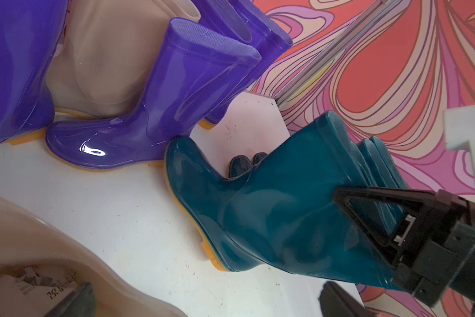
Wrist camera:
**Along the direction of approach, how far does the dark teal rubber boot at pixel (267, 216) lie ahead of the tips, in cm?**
Roughly 20 centimetres.

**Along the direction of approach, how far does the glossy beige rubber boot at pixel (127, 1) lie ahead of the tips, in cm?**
Roughly 30 centimetres.

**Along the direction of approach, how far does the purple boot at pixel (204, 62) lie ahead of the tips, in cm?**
Roughly 27 centimetres.

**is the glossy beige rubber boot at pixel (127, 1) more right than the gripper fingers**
No.

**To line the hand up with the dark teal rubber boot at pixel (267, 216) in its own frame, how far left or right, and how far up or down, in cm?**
Right: 9 centimetres; down: 12 centimetres.

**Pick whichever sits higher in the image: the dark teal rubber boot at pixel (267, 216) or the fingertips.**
The dark teal rubber boot at pixel (267, 216).

